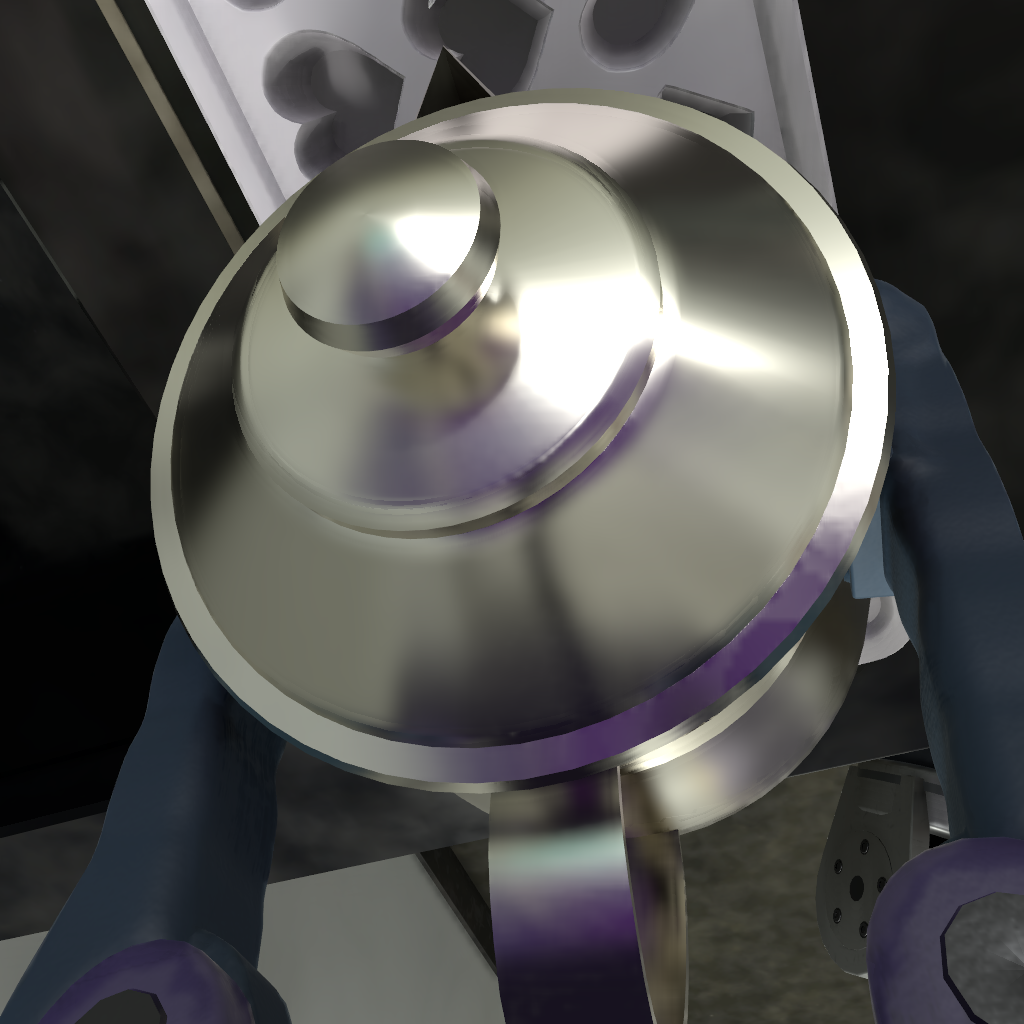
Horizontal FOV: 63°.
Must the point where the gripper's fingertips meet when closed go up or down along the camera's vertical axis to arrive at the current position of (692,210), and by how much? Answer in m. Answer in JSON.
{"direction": "up", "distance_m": 0.017}

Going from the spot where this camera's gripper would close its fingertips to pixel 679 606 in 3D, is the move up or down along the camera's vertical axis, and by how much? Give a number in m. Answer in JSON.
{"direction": "down", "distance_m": 0.019}

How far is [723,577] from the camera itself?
0.230 ft

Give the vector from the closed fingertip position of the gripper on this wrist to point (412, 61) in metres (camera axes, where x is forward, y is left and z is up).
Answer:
(0.029, 0.027, 0.078)

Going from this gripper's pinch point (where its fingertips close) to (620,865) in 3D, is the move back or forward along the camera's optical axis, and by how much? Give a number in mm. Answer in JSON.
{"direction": "back", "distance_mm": 60}

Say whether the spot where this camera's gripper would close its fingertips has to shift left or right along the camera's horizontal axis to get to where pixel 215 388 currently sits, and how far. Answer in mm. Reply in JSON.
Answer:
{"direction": "left", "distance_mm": 38}

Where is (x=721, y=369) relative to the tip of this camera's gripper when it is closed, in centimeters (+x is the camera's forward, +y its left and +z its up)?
(-6.4, -1.1, 0.1)

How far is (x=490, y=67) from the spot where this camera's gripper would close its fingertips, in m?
0.099

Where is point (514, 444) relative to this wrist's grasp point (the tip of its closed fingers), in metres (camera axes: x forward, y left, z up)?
(-0.068, 0.007, -0.006)

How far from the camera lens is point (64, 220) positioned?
0.207m

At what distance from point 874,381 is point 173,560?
74 mm

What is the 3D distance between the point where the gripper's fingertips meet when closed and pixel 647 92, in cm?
8.0

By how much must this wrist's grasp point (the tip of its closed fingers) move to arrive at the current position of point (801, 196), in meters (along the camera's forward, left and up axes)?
(-0.051, -0.022, 0.021)

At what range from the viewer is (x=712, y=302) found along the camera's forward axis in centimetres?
7.3

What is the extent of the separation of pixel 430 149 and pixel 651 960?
3.83 inches

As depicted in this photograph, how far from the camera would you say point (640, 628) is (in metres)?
0.070

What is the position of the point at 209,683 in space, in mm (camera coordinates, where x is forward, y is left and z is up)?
(99, 36, -21)

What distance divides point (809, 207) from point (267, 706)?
0.074 m

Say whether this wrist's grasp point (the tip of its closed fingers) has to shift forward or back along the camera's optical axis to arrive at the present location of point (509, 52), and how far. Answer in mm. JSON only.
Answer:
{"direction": "forward", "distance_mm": 45}

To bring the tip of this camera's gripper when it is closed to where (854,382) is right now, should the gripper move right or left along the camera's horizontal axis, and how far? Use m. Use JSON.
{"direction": "right", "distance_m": 0.025}
